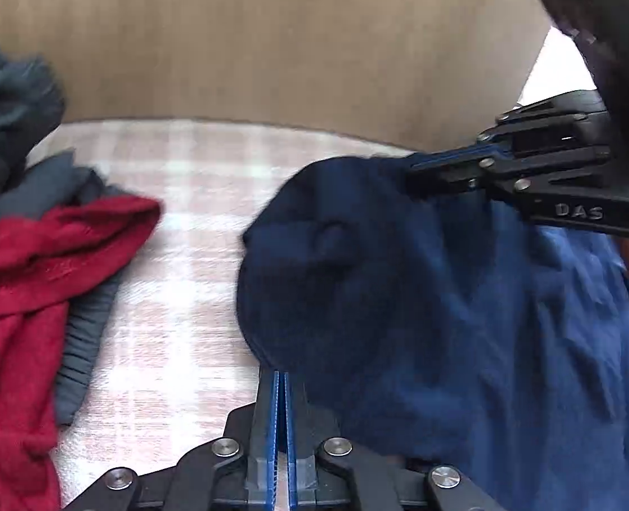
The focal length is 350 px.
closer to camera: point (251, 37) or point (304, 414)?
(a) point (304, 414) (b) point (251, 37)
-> a
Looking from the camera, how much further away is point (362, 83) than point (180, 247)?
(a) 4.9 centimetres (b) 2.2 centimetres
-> a
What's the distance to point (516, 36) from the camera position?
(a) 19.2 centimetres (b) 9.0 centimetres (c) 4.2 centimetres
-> a
